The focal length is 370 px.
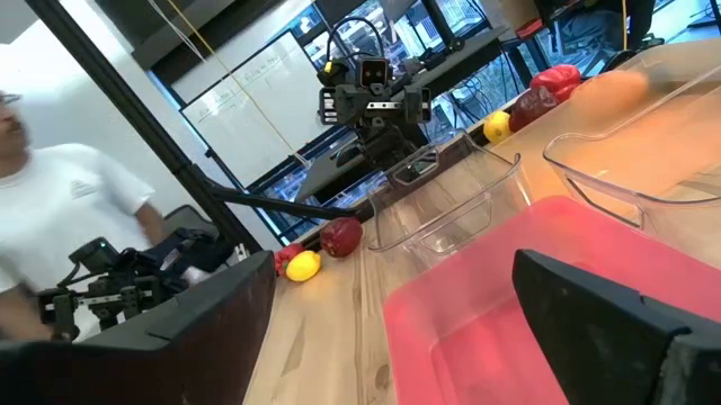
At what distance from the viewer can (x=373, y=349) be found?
40.6 centimetres

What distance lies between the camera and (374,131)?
0.63 metres

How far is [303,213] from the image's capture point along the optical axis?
77.6cm

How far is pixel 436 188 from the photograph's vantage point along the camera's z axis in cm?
70.7

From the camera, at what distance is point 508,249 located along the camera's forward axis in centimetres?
33.6

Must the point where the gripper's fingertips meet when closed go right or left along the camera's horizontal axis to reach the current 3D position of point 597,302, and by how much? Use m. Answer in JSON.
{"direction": "right", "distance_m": 0.037}

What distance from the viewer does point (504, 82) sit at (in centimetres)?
311.2

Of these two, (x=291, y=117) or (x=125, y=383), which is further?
(x=291, y=117)

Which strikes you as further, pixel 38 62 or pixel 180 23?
pixel 180 23

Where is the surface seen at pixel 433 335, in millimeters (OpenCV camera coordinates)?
(63, 127, 354)

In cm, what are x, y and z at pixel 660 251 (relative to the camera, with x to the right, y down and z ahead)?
(17.5, 2.8, 21.8)

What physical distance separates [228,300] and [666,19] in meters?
4.06

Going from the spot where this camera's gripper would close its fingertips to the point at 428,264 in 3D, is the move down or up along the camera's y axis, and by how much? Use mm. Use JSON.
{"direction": "down", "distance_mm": 38}

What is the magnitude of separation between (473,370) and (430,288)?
0.08m

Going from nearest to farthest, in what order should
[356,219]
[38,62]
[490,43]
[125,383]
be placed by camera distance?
[125,383], [356,219], [490,43], [38,62]

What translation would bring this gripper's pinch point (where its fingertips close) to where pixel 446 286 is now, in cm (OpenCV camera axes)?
(6.4, 5.8, 23.6)

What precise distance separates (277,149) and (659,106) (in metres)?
3.10

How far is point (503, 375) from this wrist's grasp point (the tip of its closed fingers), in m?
0.23

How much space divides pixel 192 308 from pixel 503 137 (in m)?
0.68

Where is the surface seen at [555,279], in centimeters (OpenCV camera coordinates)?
(4.5, 1.8, 8.8)

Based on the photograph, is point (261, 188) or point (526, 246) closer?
point (526, 246)

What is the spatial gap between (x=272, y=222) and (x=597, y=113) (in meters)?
3.26

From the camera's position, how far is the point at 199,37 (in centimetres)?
302.2

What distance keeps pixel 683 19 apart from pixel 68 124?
480.5 cm

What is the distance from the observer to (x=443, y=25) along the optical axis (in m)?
1.35

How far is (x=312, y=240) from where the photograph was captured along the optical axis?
33.03 inches

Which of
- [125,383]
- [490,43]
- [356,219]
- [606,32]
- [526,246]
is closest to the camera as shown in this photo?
[125,383]
